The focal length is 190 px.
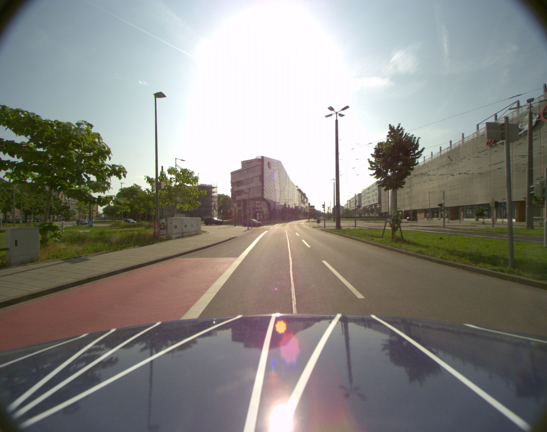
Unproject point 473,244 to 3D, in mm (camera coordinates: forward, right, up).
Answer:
(9798, 10119, -1325)

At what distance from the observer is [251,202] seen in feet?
252

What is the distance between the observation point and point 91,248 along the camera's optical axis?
28.3ft

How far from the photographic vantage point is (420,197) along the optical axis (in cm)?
7876

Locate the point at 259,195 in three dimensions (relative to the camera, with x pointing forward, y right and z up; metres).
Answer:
(65.93, -5.18, 7.87)

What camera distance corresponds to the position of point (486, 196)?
46.8 metres

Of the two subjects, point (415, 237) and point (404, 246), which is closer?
point (404, 246)

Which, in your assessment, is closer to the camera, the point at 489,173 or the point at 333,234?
the point at 333,234

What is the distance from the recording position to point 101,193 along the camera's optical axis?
8436 millimetres

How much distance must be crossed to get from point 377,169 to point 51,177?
1453 centimetres

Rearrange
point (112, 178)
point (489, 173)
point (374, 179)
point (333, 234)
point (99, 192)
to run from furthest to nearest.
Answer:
point (489, 173)
point (333, 234)
point (374, 179)
point (112, 178)
point (99, 192)

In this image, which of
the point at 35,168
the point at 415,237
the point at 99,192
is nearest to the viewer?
the point at 35,168

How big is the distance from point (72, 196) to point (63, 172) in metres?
1.58

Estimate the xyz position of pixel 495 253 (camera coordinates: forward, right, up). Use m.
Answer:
(7.43, 8.55, -1.35)

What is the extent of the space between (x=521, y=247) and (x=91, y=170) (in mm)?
19549

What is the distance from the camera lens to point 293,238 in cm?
1402

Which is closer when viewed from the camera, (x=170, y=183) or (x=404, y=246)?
(x=404, y=246)

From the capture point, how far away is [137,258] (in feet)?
24.8

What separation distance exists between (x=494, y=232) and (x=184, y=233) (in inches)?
1031

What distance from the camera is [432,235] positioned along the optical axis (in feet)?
47.4

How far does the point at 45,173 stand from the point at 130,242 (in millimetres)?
4375

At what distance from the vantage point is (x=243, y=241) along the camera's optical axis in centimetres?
1365

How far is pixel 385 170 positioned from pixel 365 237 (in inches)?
200
